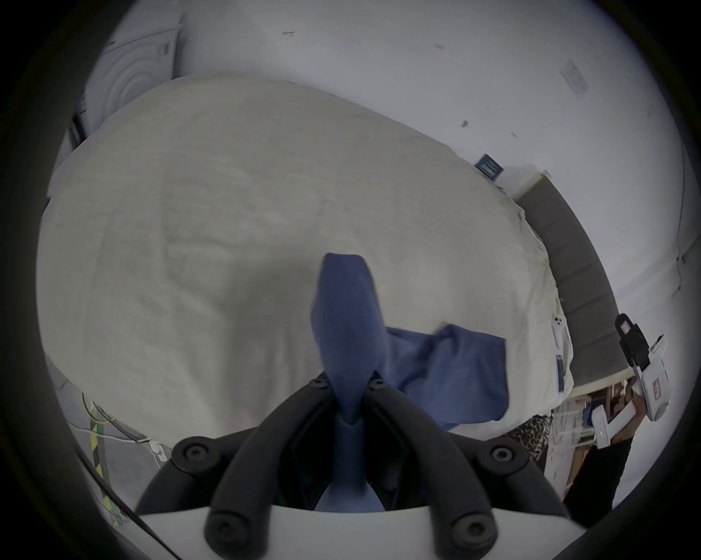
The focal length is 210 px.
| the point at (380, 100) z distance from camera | 0.75 meters. |
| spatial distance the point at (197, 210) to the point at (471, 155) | 1.29 meters. |
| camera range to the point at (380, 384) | 0.09 meters. |
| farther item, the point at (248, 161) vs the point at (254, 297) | The point at (248, 161). |
